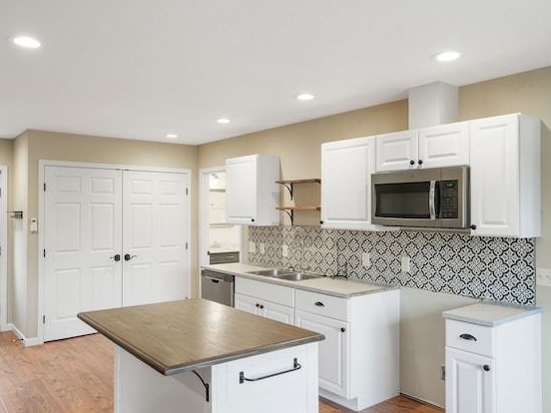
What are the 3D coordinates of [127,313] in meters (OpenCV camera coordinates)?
(-0.90, 0.65, 2.74)

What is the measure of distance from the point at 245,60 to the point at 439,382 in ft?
9.03

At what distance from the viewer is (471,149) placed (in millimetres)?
2958

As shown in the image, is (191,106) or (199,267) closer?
(191,106)

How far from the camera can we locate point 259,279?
4.30 metres

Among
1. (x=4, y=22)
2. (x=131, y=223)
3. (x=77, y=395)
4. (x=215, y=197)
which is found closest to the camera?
(x=4, y=22)

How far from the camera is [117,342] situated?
2.16 m

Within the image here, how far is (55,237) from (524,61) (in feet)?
16.3

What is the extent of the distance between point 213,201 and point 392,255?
3.93 m

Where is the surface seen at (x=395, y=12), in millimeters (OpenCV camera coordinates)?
(570, -921, 2163)

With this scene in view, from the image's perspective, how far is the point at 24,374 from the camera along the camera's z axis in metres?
4.20

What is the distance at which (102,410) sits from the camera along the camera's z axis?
3436mm

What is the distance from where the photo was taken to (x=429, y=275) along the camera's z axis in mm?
3548

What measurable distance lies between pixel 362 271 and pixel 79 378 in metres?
2.75

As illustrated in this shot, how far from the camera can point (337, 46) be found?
261cm

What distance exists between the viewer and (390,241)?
3.85 metres

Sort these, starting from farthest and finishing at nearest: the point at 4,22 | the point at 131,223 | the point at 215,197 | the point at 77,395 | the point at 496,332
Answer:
the point at 215,197
the point at 131,223
the point at 77,395
the point at 496,332
the point at 4,22

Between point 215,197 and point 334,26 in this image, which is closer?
point 334,26

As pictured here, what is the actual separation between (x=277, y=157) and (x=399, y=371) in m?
2.51

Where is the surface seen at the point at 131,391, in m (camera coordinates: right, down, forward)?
(-0.85, 1.09, 2.64)

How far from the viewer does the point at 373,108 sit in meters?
4.03

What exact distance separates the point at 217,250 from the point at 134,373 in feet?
14.0
